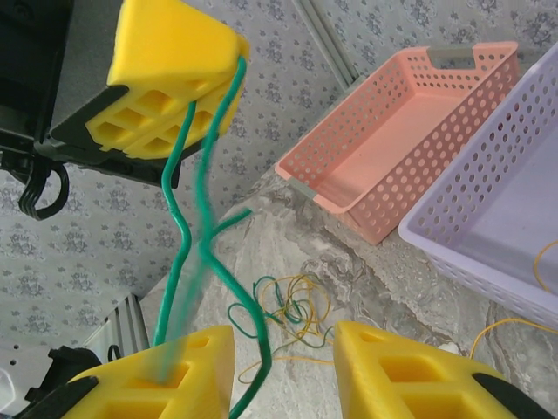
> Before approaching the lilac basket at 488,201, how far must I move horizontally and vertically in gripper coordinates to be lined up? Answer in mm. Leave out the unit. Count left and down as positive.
[-223, 74]
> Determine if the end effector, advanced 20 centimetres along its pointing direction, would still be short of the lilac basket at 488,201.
yep
